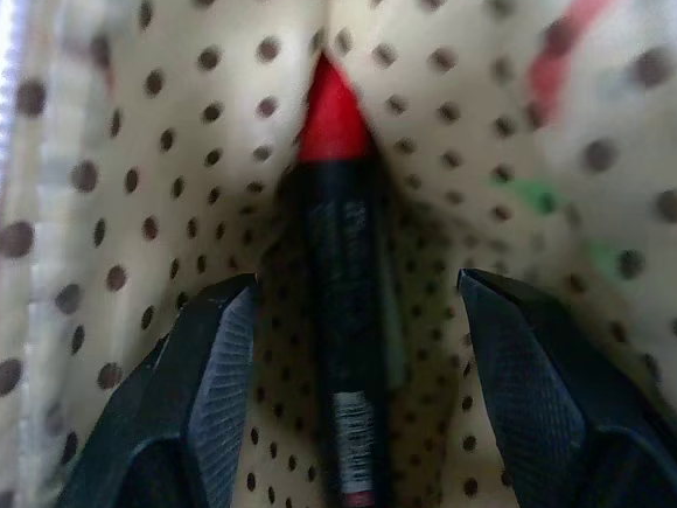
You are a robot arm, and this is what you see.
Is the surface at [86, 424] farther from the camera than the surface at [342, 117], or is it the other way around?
The surface at [342, 117] is the more distant one.
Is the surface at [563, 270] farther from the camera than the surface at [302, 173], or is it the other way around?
The surface at [302, 173] is the more distant one.
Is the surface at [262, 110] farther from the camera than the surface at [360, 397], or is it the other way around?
The surface at [360, 397] is the more distant one.
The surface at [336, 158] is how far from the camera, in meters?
That's 0.104 m.
